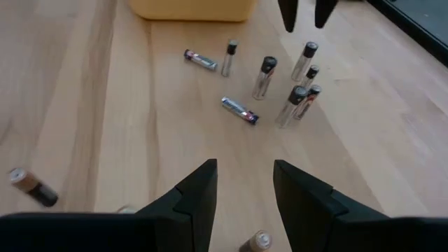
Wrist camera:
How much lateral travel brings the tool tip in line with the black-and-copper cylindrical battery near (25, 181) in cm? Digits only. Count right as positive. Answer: -12.4
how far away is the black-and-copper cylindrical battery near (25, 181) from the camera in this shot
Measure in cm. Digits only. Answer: 12.7
